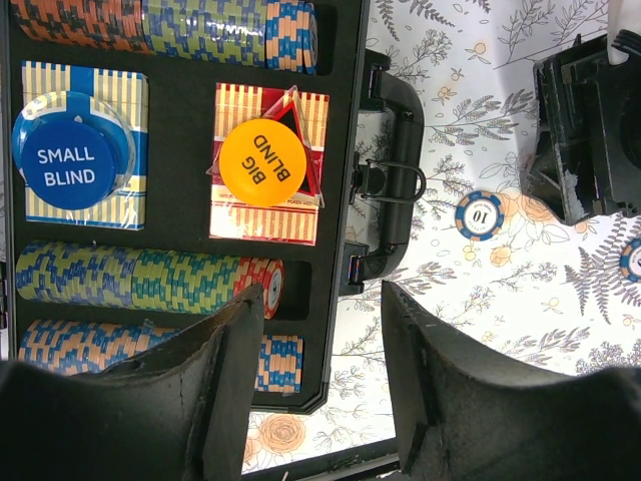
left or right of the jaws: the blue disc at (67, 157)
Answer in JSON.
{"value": "left"}
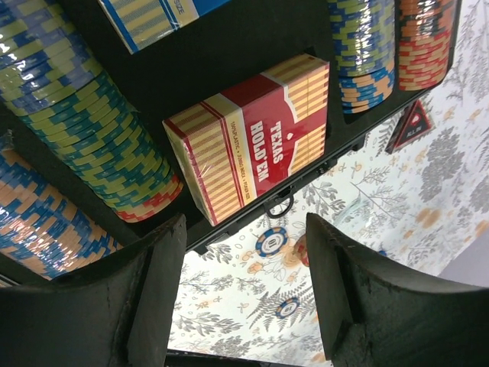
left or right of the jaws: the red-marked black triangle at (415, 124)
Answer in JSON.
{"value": "right"}
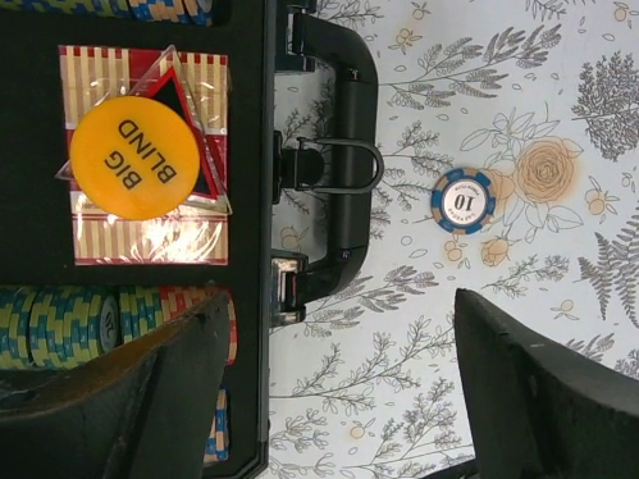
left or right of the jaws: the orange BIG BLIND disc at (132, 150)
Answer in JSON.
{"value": "left"}
